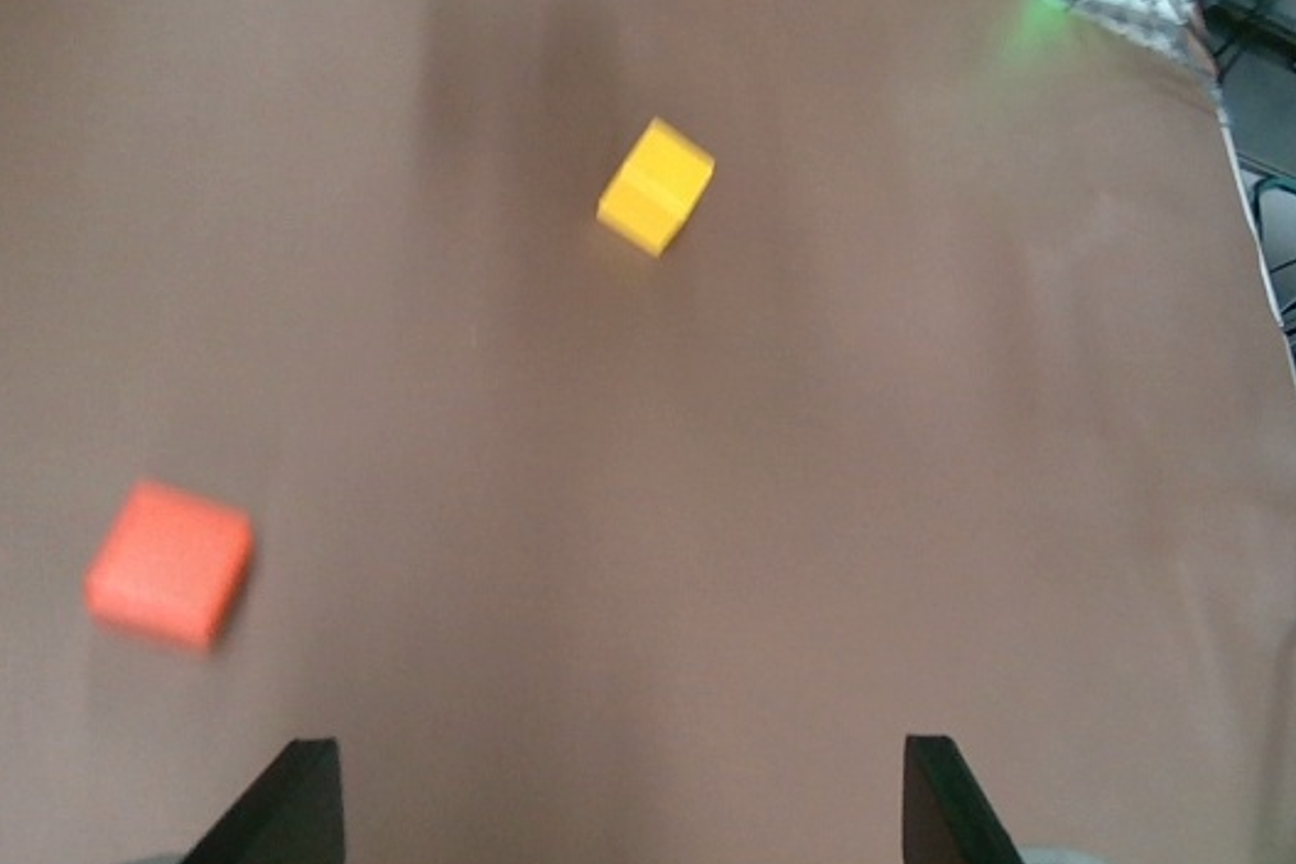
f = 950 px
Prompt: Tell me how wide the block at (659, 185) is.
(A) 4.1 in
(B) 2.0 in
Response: (B) 2.0 in

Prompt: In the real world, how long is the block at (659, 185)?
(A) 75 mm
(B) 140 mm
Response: (A) 75 mm

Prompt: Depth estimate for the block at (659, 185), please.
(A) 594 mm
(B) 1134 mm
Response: (A) 594 mm

